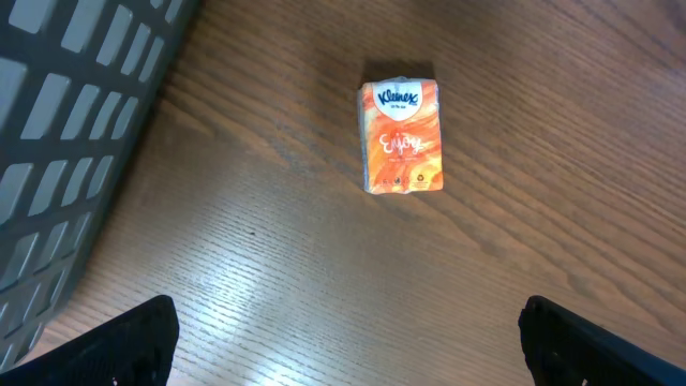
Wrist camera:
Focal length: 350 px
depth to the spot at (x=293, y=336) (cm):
27.0
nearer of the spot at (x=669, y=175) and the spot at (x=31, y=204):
spot at (x=31, y=204)
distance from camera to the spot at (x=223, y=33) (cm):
24.4
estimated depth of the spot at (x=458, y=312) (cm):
27.8
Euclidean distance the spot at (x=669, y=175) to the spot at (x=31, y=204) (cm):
41.9
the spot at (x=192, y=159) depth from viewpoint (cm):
25.0
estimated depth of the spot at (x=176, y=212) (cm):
25.3
